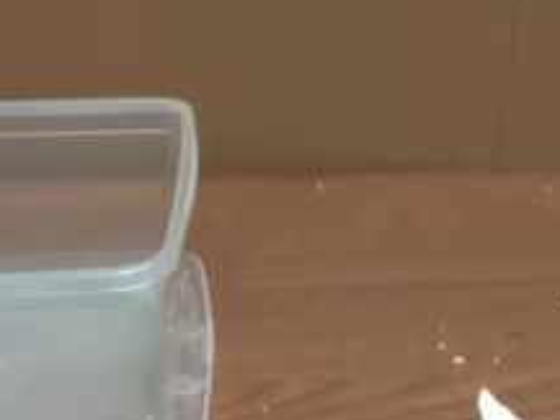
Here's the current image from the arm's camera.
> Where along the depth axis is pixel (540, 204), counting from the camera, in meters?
Pixel (540, 204) sits about 0.573 meters away.
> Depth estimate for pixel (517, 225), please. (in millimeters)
Estimated at 545 millimeters.
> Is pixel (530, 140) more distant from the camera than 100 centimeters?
no
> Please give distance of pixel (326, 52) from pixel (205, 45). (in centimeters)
The distance is about 8.3 centimeters.
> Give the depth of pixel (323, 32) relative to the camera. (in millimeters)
That's 582 millimeters.
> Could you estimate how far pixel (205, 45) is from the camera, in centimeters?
58.5 centimeters.
